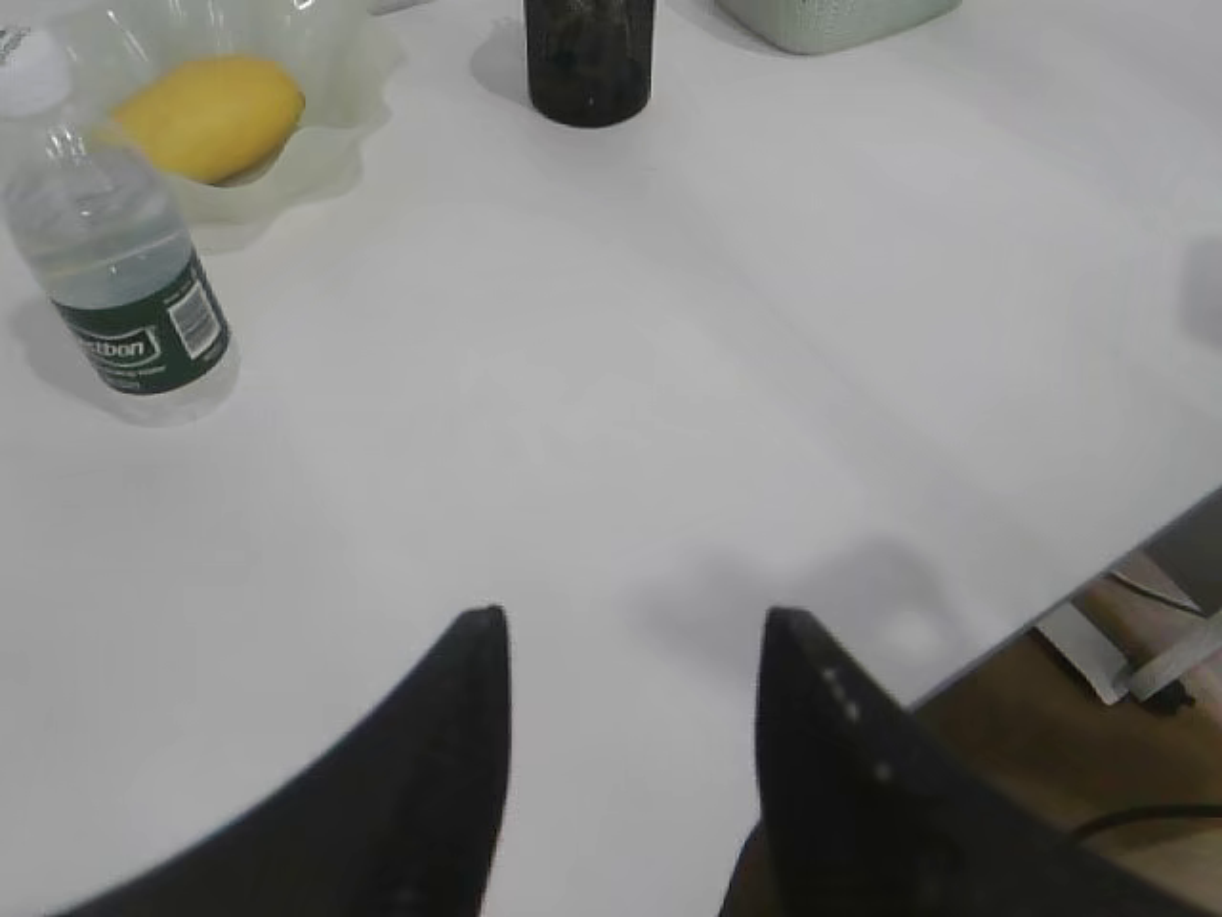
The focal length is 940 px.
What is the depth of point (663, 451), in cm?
42.4
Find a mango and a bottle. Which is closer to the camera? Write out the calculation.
Mango: at (214, 115), depth ≈ 49.9 cm
Bottle: at (96, 224), depth ≈ 35.2 cm
Compare the depths: 35.2 < 49.9
Closer: bottle
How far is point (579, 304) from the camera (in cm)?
48.1
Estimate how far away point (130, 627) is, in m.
0.365
